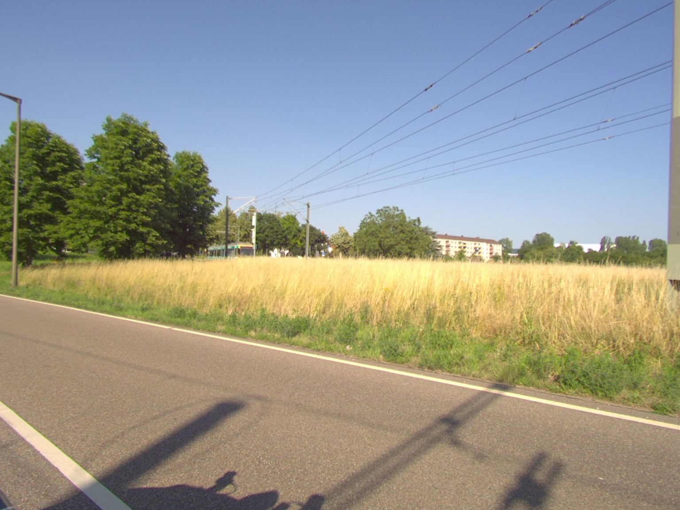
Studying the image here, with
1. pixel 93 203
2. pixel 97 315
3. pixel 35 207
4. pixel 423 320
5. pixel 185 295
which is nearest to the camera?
pixel 423 320

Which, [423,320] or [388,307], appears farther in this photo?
[388,307]

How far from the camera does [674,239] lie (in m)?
7.17

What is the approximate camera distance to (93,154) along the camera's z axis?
1154 inches

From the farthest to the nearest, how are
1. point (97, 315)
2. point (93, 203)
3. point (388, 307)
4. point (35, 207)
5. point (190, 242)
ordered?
point (190, 242) → point (35, 207) → point (93, 203) → point (97, 315) → point (388, 307)

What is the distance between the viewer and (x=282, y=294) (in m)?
11.2

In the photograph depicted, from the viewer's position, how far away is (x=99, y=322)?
10015 millimetres

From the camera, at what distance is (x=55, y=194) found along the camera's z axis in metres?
31.2

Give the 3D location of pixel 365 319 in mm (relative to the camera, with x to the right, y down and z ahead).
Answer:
(476, 1188, 8406)

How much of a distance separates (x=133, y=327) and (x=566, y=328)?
8289 mm

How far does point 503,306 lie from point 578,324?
5.27 ft

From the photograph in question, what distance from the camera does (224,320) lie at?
33.2ft

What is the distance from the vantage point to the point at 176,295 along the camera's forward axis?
1328cm

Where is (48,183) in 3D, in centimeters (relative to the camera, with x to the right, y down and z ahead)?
(-2136, -511, 3128)

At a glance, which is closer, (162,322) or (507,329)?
(507,329)

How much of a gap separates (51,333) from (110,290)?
7.47 meters

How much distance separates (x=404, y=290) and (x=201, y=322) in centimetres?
445

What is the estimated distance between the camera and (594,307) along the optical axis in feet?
23.0

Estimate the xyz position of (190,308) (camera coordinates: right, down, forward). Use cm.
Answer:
(-416, 145, 1208)

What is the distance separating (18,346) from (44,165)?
29.9 meters

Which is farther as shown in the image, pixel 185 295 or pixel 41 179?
pixel 41 179

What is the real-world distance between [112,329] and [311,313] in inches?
169

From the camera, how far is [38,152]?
30782mm
